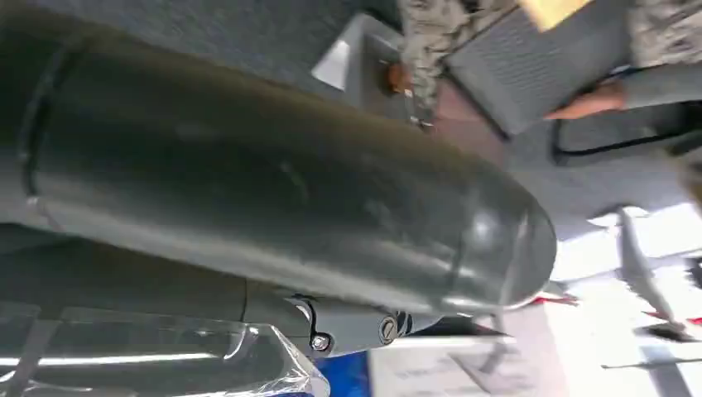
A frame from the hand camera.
Judging by eye, the point at (x=496, y=114) is 69 centimetres from the camera.
Taking the point at (x=443, y=78) as the reference, the point at (x=681, y=321) is farther away by 145 centimetres.
From the viewpoint, the point at (x=327, y=25) is farther than the point at (x=607, y=68) by approximately 60 centimetres.
The straight-line distance between the point at (x=681, y=321) and the point at (x=612, y=51) is 230 centimetres.
Going straight from the point at (x=496, y=114) to the point at (x=327, y=25) covers 76 centimetres.
The z-distance from the camera to the point at (x=612, y=51) is 56 centimetres.
The point at (x=547, y=92) lies at roughly 64 centimetres from the camera.
